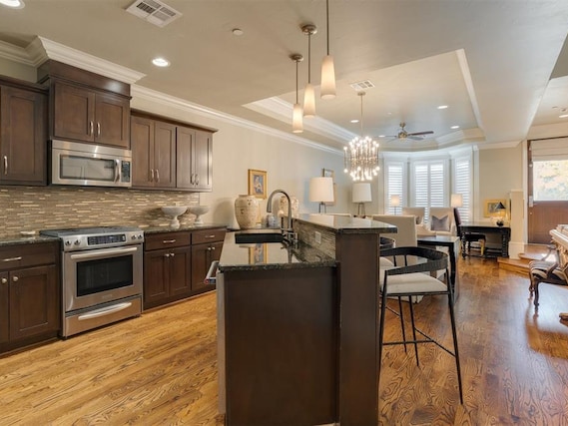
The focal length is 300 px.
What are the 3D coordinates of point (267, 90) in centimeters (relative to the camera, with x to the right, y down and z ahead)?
(-22, -156, 380)

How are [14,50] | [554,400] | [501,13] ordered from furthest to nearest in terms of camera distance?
[14,50], [501,13], [554,400]

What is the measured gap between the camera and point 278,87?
3.71 m

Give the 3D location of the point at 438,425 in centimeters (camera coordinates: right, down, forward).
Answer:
(86, 118, 168)

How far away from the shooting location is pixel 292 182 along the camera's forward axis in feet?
20.8

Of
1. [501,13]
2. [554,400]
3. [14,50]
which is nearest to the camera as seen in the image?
[554,400]

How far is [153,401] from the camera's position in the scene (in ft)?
6.19

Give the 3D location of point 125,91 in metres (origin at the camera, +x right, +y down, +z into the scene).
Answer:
(-1.77, -1.36, 3.32)

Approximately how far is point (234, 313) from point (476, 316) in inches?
118

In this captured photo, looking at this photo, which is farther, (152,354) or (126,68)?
(126,68)

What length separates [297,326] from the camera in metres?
1.59

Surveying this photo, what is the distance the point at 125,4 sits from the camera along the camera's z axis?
2.23m

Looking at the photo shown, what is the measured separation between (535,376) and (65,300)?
3843 mm

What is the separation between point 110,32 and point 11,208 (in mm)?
1885

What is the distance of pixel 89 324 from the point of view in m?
2.87

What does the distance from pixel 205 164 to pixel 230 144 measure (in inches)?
31.8

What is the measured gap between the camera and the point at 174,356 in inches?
96.3

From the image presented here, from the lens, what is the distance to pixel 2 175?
2.57 metres

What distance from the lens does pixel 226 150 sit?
16.0ft

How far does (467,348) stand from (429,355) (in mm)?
399

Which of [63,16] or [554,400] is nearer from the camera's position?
[554,400]

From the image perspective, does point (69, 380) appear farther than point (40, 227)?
No

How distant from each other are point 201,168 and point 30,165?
1.93 meters
